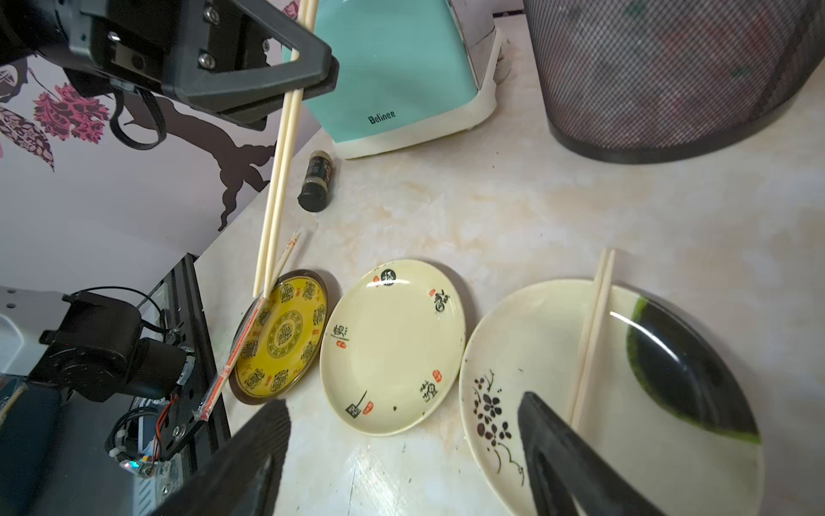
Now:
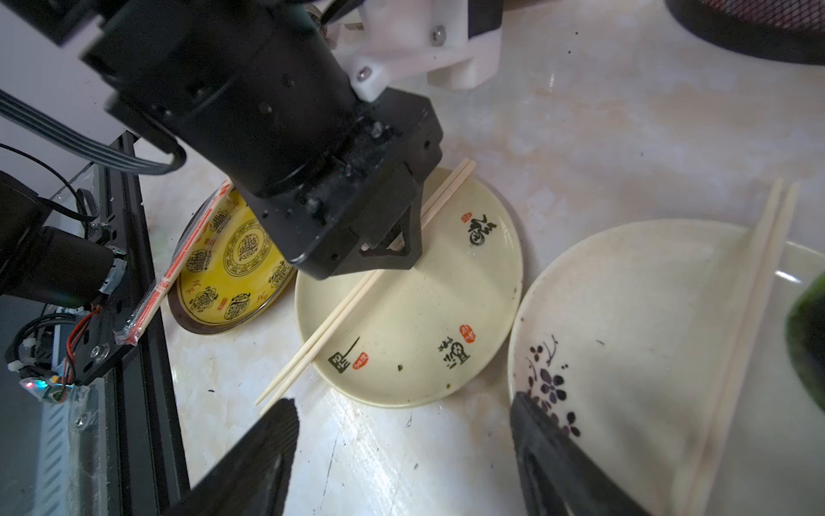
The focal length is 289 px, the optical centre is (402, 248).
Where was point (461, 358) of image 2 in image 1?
[433, 394]
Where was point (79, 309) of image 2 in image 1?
[161, 399]
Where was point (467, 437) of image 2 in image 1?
[442, 452]
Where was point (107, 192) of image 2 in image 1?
[175, 303]
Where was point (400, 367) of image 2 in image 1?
[394, 407]
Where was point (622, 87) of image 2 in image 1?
[527, 189]
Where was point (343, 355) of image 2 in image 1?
[356, 405]
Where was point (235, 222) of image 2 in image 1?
[274, 316]
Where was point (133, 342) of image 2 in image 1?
[205, 418]
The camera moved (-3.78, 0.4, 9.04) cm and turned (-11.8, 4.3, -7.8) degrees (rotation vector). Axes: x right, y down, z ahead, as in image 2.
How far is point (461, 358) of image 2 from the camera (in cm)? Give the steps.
Same point in image 1: (433, 394)
Lens distortion: small, but non-square pixels can throw off triangulation
Depth by eye ≈ 15.9 cm
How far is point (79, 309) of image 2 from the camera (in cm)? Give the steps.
Same point in image 1: (161, 399)
Lens distortion: small, but non-square pixels can throw off triangulation
Depth by eye ≈ 28.7 cm
